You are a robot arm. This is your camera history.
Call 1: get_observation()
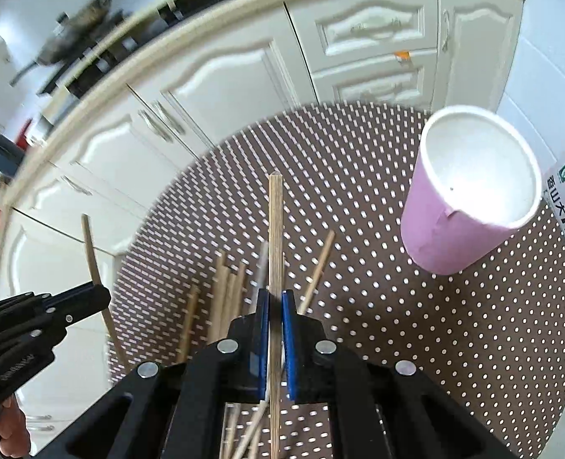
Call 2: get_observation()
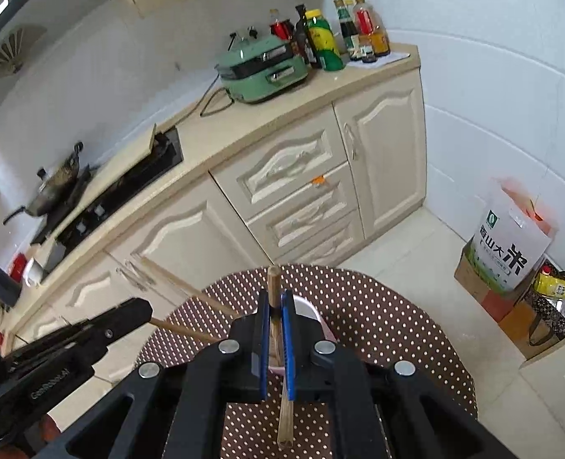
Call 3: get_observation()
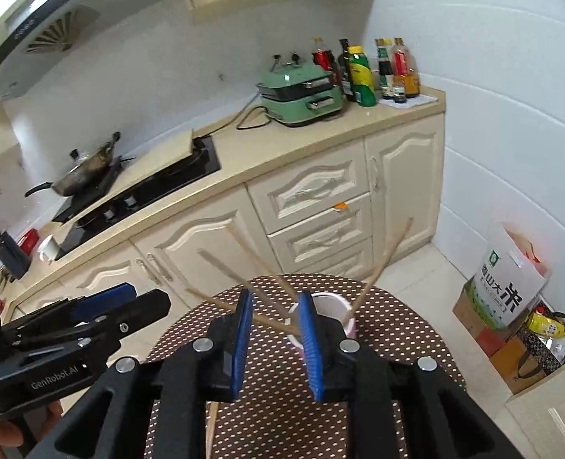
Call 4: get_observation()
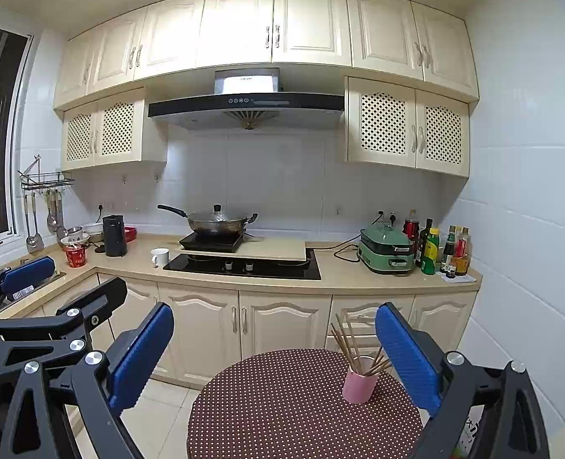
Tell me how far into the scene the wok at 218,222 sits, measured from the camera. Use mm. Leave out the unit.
1198

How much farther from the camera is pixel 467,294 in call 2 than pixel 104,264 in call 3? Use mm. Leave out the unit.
141

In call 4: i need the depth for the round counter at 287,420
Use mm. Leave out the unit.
471

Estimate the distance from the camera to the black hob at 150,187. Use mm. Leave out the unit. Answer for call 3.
771

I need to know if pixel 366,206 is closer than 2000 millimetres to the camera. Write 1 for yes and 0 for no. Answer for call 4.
1

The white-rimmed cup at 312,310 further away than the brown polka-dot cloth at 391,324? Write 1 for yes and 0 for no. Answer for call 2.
0

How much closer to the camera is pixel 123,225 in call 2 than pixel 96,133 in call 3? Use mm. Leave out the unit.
302

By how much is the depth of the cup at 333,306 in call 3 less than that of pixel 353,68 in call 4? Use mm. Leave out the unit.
657

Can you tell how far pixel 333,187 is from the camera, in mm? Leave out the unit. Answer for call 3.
816

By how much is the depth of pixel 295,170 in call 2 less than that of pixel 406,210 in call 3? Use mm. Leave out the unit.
255

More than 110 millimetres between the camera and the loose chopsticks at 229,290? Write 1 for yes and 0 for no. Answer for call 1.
1

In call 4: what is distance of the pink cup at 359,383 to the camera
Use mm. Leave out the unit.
501

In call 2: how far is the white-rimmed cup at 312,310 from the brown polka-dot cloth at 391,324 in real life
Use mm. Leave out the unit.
131

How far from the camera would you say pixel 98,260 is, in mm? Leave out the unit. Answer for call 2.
629

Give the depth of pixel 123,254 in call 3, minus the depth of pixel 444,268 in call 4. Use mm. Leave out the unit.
-433

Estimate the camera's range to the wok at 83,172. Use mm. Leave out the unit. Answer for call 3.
692

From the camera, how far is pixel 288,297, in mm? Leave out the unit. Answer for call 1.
110

